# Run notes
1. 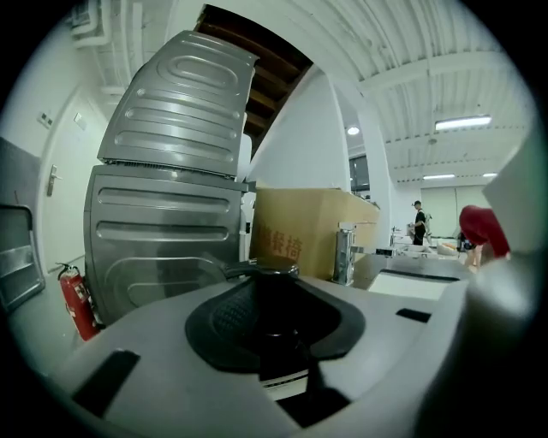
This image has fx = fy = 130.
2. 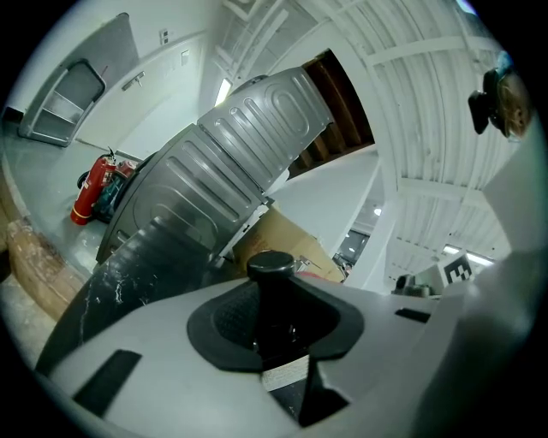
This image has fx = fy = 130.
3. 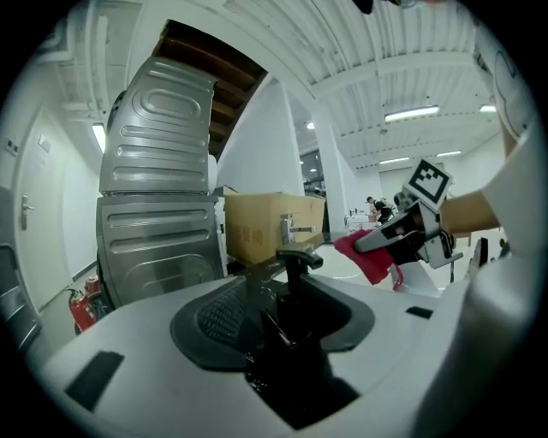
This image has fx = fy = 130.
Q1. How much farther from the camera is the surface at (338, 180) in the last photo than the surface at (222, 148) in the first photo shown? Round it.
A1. 49 inches.

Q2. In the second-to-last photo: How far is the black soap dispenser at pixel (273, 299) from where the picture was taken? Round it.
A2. Approx. 4 inches.

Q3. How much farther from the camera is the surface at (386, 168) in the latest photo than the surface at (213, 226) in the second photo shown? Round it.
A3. 137 inches.

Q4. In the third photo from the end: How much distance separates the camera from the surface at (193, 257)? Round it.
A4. Approx. 14 inches.

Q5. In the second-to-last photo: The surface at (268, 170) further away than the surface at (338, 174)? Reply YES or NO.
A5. NO.

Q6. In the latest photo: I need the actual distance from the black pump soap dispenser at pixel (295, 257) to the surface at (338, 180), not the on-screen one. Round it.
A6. Approx. 74 inches.

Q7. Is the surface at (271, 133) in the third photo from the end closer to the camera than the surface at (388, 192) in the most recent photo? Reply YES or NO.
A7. YES.

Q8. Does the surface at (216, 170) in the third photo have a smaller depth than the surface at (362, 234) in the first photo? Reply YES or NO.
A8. NO.

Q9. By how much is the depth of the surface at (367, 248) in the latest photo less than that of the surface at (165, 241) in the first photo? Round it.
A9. 5 inches.

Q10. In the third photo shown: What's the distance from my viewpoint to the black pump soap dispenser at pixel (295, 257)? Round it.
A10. Approx. 4 inches.

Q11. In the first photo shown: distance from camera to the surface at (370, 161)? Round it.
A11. Approx. 54 inches.

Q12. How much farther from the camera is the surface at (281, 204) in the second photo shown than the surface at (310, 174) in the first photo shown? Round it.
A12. 34 inches.

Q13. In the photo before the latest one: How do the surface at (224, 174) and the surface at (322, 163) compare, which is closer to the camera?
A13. The surface at (224, 174).

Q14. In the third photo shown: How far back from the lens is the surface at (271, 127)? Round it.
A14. Approx. 51 inches.

